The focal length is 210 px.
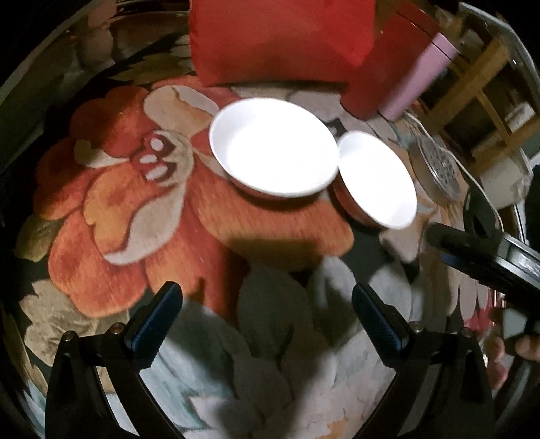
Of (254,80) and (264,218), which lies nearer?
(264,218)

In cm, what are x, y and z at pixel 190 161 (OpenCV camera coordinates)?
(-7.7, -6.2, 18.6)

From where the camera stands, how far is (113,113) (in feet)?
0.593

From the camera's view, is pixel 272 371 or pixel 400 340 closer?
pixel 400 340

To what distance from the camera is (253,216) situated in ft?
0.605

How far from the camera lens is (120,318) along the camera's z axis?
4.91 inches

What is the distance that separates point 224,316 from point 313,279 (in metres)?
0.083

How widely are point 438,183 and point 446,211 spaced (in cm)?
8.2

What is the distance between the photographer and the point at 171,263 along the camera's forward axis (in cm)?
15.2

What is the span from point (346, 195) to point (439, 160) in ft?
0.939

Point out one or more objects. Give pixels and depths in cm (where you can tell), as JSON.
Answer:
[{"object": "flowered rug", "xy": [135, 209], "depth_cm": 15.7}, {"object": "pink cylinder", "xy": [419, 81], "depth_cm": 21.7}, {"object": "red cushion", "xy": [280, 41]}]

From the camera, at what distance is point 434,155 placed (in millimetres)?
270

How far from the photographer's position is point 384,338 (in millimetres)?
69

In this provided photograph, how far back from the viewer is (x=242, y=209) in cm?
18.4

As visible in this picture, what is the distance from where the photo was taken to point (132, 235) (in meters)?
0.150

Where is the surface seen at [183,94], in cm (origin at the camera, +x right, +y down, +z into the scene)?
(-11.2, -17.1, 21.6)

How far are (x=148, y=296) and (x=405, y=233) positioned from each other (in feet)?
0.959

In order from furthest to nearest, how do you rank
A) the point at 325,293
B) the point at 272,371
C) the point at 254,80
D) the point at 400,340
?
1. the point at 254,80
2. the point at 325,293
3. the point at 272,371
4. the point at 400,340
